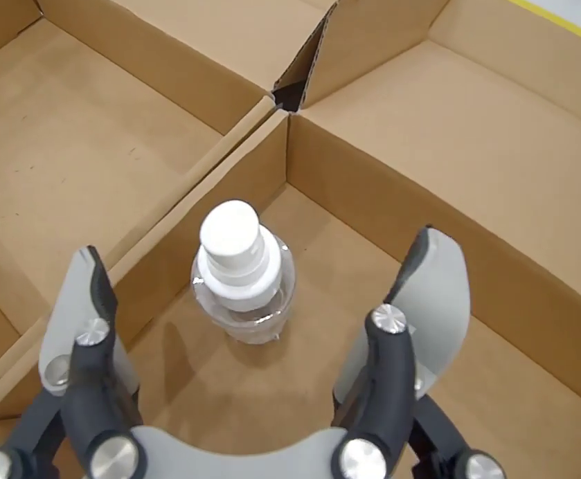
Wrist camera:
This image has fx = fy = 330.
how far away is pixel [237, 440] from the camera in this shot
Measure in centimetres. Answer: It's roughly 18.2 cm from the lens.
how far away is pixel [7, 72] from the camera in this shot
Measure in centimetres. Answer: It's roughly 27.7 cm from the lens.
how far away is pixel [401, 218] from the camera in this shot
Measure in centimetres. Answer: It's roughly 19.3 cm from the lens.
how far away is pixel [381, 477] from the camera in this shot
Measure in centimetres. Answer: It's roughly 5.6 cm from the lens.
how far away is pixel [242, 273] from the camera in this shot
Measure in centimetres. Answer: It's roughly 9.1 cm from the lens.
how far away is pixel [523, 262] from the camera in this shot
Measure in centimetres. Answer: It's roughly 16.1 cm from the lens.
